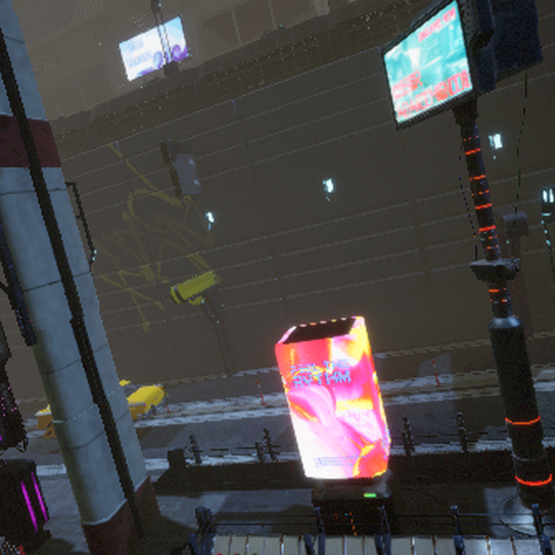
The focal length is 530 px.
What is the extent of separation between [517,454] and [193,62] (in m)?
35.1

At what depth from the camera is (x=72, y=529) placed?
13.4 metres

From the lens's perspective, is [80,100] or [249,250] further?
[80,100]

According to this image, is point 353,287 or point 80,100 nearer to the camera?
point 353,287

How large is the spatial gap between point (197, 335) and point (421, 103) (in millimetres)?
17753

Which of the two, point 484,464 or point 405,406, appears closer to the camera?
point 484,464

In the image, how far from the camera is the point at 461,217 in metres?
21.5

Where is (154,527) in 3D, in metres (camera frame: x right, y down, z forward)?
(-3.12, 6.30, 12.77)

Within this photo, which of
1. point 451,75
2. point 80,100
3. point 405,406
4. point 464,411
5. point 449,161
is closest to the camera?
point 451,75

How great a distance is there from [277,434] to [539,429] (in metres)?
8.40

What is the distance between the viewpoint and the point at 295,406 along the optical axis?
62.7 ft

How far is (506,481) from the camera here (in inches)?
477

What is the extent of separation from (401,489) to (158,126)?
18.3m

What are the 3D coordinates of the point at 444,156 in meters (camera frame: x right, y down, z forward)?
(6.15, -4.54, 21.44)

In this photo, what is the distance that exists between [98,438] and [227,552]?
3.72 meters

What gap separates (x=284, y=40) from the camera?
2261cm

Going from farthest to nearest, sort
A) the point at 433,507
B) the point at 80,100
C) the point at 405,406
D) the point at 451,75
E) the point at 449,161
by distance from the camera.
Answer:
the point at 80,100 > the point at 449,161 > the point at 405,406 > the point at 433,507 > the point at 451,75

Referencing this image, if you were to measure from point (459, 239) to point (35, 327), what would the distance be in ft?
54.6

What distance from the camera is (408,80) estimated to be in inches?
400

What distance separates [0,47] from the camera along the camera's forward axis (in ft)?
35.2

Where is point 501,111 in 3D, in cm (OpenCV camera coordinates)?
(781, -589, 2061)

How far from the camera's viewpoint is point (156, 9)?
25.8 m

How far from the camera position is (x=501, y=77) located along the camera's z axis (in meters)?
9.15
